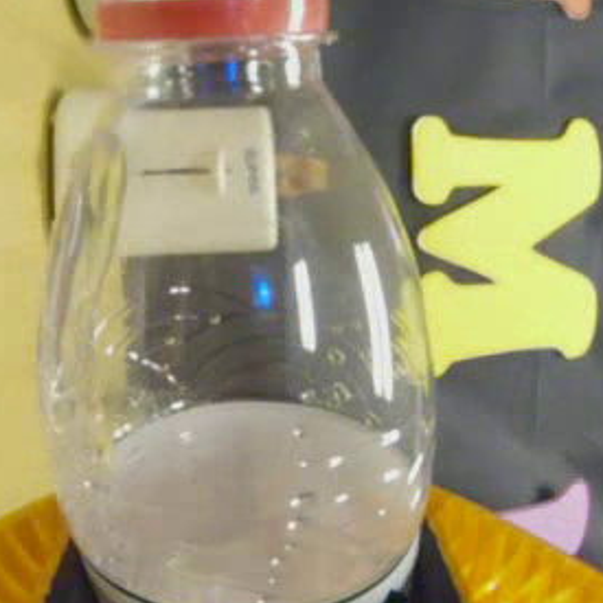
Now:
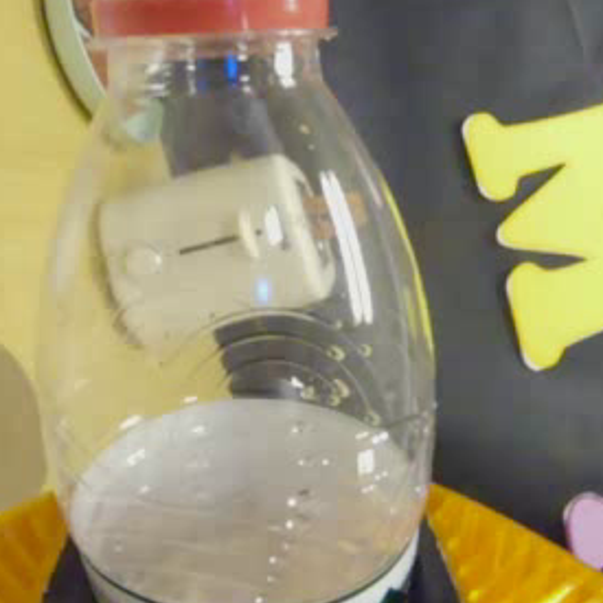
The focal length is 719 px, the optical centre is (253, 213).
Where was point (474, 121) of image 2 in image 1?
[426, 123]
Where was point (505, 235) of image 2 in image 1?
[426, 240]
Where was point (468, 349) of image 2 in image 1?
hidden
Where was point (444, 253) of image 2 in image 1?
hidden
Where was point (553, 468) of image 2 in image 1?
hidden
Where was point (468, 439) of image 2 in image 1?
hidden
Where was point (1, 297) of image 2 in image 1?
out of view
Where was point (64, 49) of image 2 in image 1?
out of view
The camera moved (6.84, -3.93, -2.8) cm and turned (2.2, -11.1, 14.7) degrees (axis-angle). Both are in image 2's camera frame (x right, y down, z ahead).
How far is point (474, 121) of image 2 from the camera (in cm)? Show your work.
Same point in image 1: (426, 123)
Lens distortion: too large to triangulate
Depth by eye ≈ 83.8 cm
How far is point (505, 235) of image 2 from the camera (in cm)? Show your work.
Same point in image 1: (426, 240)
Lens distortion: too large to triangulate
Depth by eye ≈ 83.1 cm
